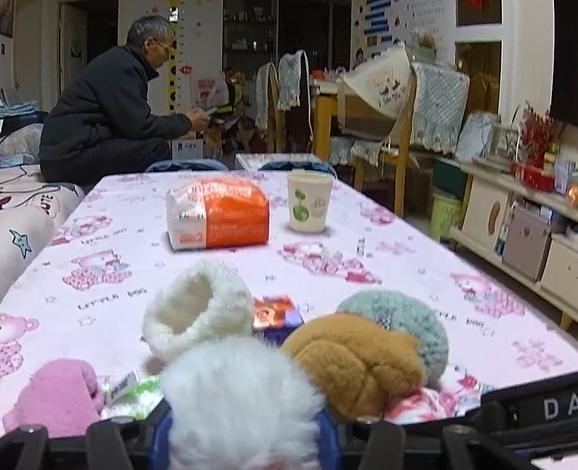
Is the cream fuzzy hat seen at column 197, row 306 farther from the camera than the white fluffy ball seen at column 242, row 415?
Yes
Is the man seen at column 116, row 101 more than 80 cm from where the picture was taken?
Yes
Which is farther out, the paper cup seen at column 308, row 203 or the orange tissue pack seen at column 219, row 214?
The paper cup, by depth.
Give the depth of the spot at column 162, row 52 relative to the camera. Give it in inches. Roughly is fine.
50 in, roughly.
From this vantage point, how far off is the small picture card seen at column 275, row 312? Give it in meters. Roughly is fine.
Around 0.27 m.
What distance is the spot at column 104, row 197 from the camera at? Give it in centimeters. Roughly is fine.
About 65 cm.
